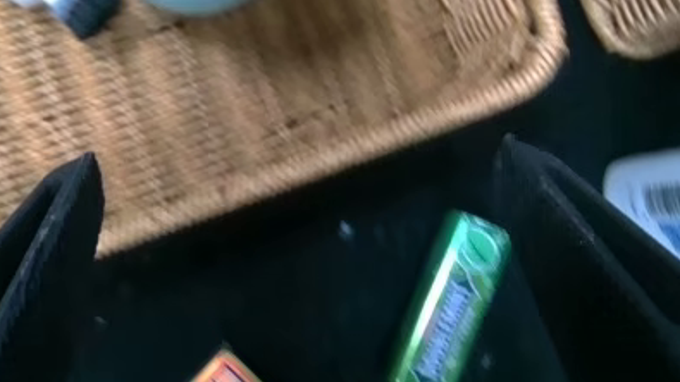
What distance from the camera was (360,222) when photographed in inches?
10.34

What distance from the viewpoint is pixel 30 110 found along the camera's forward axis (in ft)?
0.726

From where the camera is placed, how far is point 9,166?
218 mm

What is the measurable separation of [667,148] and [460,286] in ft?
0.442

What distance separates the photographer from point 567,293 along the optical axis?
10.2cm

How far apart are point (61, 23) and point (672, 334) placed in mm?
240

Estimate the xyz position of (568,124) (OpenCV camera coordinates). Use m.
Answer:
(0.110, -0.032, 0.290)

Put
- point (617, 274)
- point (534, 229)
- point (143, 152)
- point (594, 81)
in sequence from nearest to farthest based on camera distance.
point (617, 274) < point (534, 229) < point (143, 152) < point (594, 81)

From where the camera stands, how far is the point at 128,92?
23.3 centimetres

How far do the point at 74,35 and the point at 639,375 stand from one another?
21.5 centimetres

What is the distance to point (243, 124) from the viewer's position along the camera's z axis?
0.807 ft

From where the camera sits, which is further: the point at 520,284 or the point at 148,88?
the point at 520,284

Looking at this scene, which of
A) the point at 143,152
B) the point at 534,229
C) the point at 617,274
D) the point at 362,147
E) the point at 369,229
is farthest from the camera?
the point at 369,229

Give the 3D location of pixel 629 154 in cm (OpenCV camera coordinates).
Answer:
(14.0, -1.8, 29.6)

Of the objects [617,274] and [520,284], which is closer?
[617,274]

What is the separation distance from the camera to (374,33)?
0.867 feet

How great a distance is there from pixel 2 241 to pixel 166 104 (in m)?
0.161

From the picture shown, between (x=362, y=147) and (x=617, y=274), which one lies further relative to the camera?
(x=362, y=147)

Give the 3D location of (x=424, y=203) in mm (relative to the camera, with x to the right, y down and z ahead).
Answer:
(38, 6, 271)

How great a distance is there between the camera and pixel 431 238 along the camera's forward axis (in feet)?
0.886

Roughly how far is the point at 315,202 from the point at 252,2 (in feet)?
0.315

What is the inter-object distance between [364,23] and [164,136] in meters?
0.107

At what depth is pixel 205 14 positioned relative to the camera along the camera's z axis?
24.4 cm
